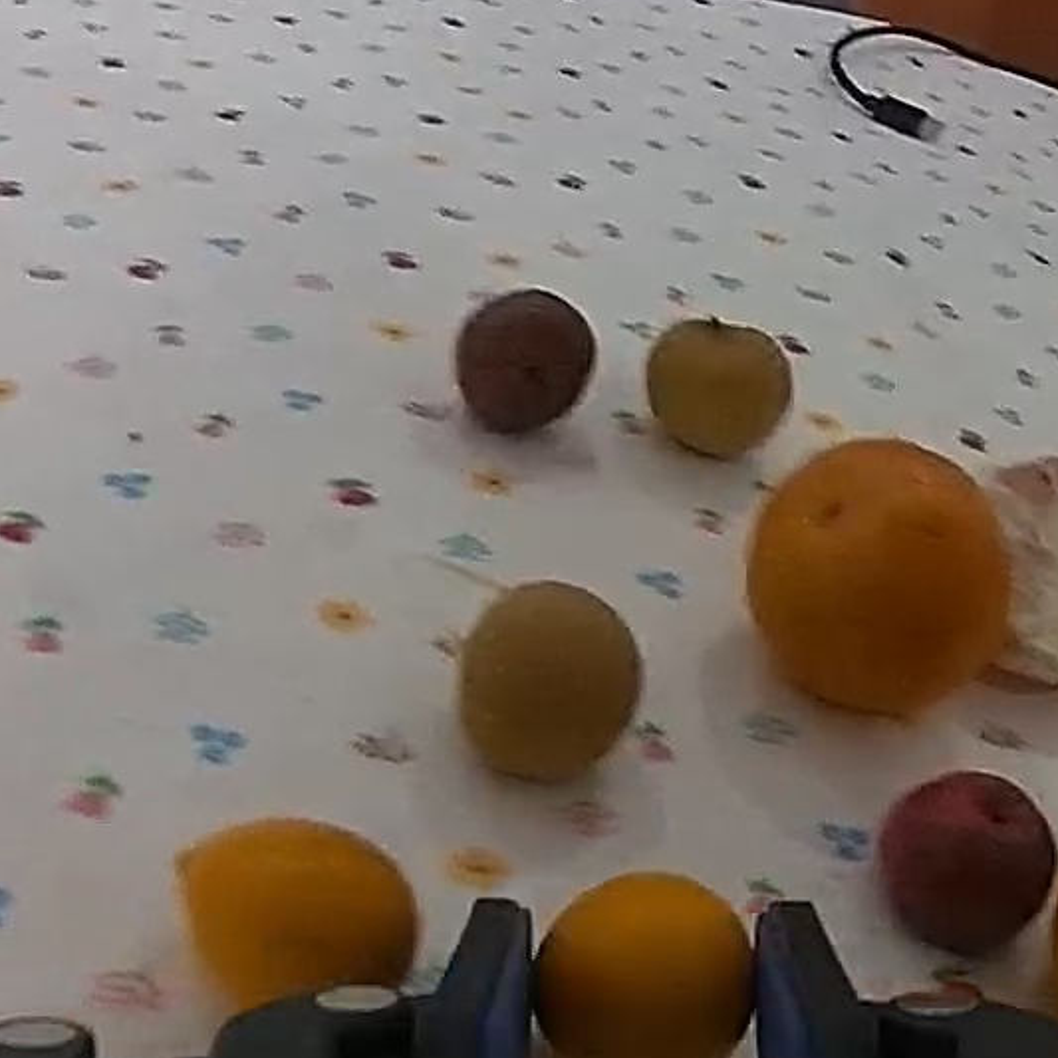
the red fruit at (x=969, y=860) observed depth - 19 cm
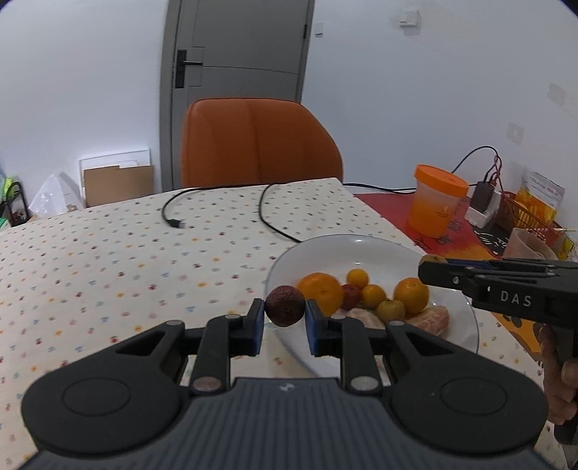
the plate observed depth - 30 cm
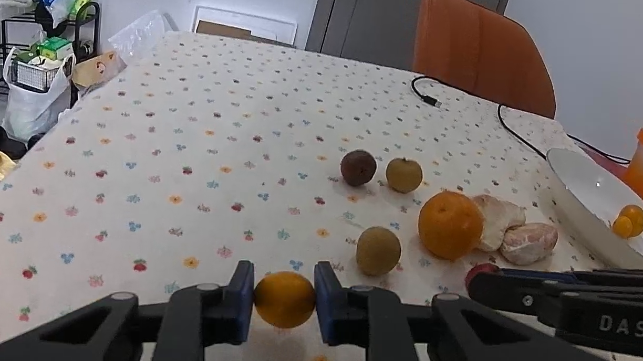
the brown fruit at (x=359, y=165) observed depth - 27 cm
